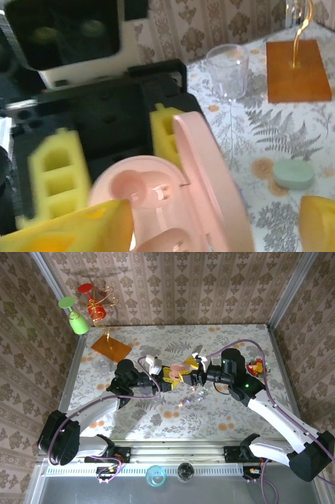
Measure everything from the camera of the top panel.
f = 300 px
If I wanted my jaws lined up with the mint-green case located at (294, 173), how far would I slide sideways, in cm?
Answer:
It comes to 12.0 cm right.
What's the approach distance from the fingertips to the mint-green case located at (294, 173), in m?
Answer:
The mint-green case located at (294, 173): 0.275 m.
